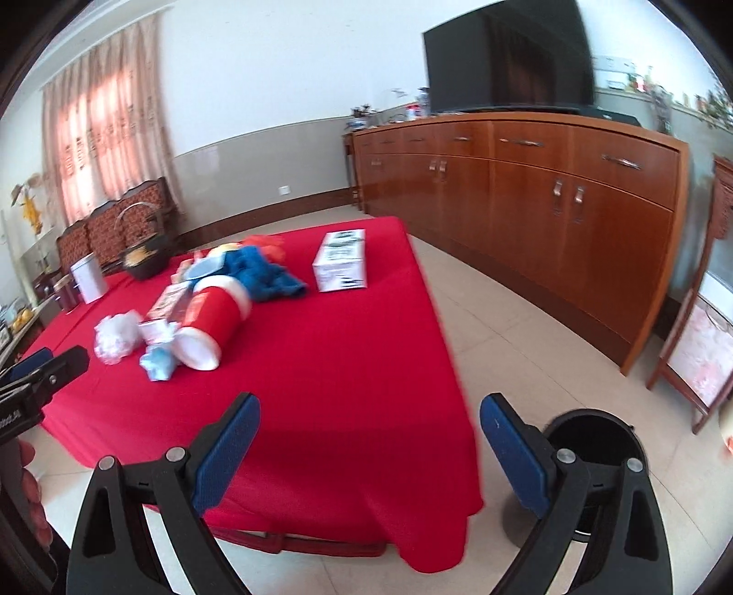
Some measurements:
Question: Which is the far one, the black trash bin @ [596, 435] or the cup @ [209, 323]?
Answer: The black trash bin, I'd say.

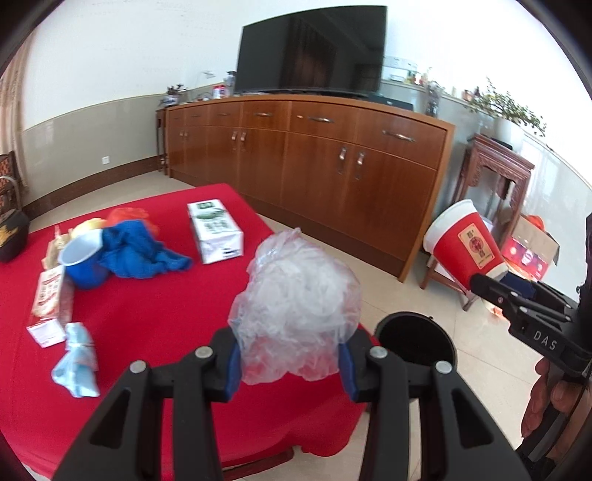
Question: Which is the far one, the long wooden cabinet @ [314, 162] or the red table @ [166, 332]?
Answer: The long wooden cabinet, I'd say.

